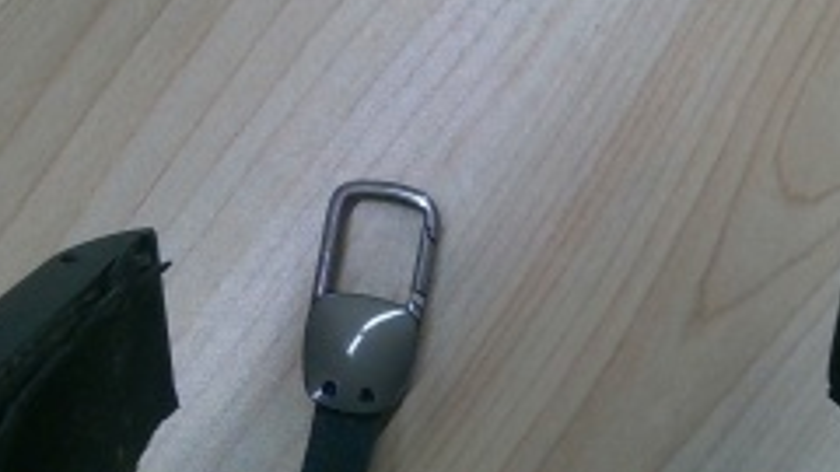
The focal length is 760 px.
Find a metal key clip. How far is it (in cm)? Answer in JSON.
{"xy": [362, 326], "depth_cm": 13.7}
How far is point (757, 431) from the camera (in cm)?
14.0
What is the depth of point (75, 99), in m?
0.15
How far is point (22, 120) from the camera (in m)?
0.15
